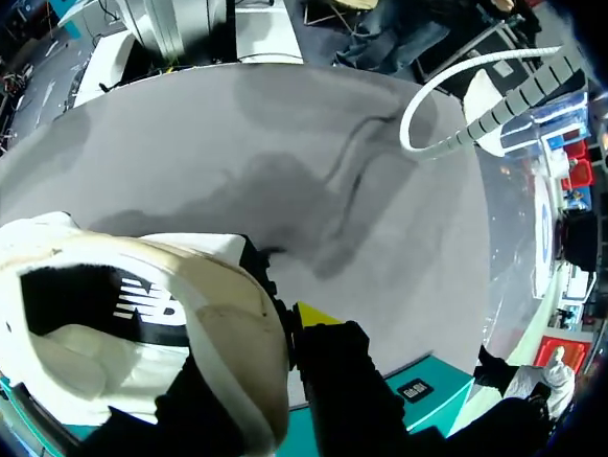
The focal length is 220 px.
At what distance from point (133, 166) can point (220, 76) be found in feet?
0.68

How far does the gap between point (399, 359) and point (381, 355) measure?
0.182ft

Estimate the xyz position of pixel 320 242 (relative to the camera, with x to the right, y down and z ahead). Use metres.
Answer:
(0.024, 0.020, 0.322)

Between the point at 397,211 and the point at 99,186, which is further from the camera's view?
the point at 397,211

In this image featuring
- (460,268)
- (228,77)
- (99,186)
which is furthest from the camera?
(460,268)

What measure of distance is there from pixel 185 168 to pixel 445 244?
49.7 centimetres

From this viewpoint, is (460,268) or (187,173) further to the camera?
(460,268)

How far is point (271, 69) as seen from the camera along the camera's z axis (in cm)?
31.2

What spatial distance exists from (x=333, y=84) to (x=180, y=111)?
0.27 m

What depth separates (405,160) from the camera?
0.38 metres

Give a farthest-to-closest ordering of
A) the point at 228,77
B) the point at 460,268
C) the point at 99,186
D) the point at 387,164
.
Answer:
the point at 460,268 → the point at 387,164 → the point at 228,77 → the point at 99,186

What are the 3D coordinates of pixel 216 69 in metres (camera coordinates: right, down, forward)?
(-0.145, -0.274, 0.287)

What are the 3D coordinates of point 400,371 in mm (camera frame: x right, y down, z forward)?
(206, 297, 358)

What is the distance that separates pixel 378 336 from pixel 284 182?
1.005ft

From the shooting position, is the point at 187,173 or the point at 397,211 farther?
the point at 397,211

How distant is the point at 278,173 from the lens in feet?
1.02

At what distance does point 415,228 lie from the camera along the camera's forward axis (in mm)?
373

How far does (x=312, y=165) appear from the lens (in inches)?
12.77

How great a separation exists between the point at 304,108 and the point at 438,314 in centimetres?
48.3

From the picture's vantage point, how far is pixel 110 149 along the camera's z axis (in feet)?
0.77

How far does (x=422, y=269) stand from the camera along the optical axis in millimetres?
376

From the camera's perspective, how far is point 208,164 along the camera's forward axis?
11.15 inches

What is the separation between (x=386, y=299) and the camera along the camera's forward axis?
0.35 m
